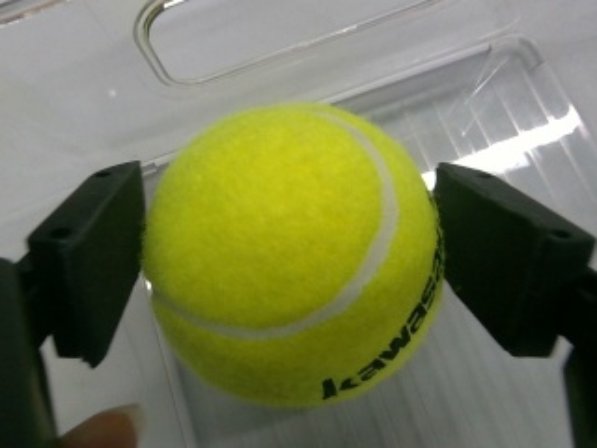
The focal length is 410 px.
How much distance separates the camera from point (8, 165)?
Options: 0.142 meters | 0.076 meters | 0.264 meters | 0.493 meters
0.142 meters
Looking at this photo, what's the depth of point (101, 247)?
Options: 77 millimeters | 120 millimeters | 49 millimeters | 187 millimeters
77 millimeters
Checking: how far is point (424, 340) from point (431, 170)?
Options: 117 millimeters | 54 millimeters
54 millimeters
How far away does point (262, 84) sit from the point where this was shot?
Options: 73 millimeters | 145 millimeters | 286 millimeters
145 millimeters
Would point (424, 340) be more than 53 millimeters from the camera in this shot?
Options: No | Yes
Yes
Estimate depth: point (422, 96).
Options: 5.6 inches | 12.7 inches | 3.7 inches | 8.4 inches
5.6 inches
